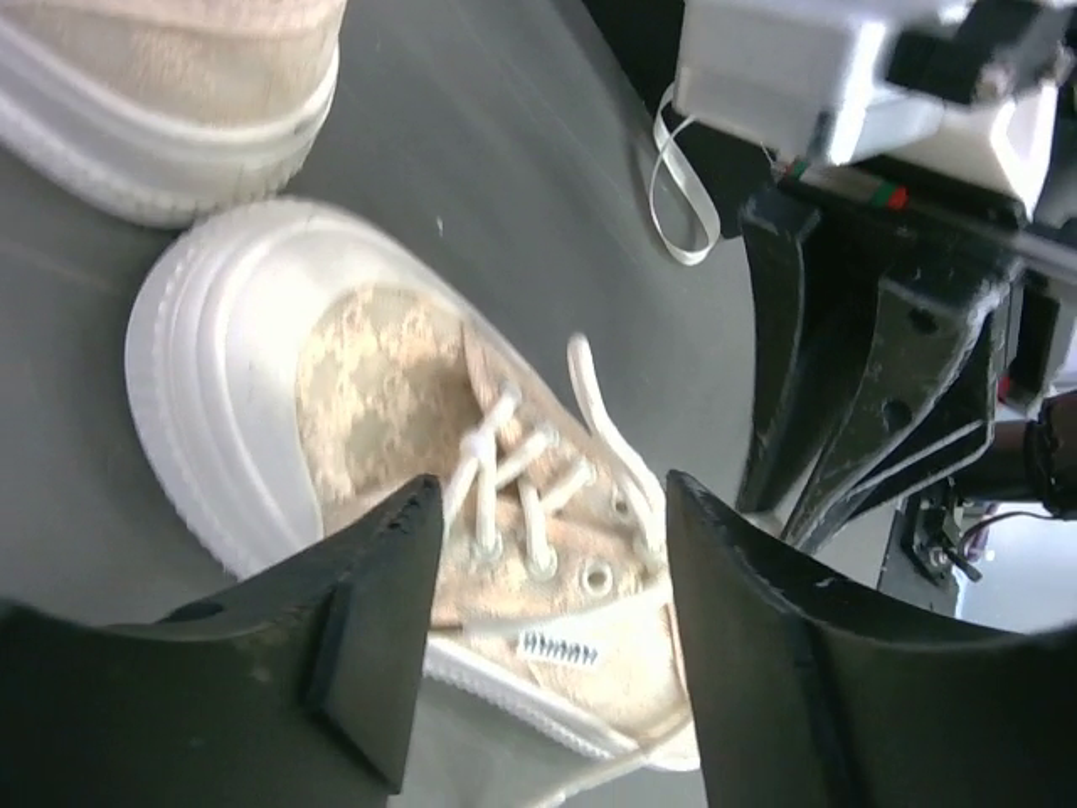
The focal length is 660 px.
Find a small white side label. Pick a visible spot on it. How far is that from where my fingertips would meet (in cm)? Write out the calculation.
Where the fingertips would meet: pixel (551, 489), depth ≈ 14.9 cm
Small white side label: pixel (535, 647), depth ≈ 18.5 cm
Forward = object depth − fingertip depth = 18.5 − 14.9 = 3.6 cm
Right of the fingertips ≈ -0.4 cm
Down from the fingertips ≈ 4.9 cm
Total distance = √(forward² + right² + down²) = √(3.6² + (-0.4)² + 4.9²) = 6.1 cm
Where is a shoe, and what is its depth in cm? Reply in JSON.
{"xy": [170, 110], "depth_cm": 14.3}
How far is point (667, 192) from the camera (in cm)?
33.4
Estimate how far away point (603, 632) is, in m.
0.189
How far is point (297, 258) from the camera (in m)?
0.156
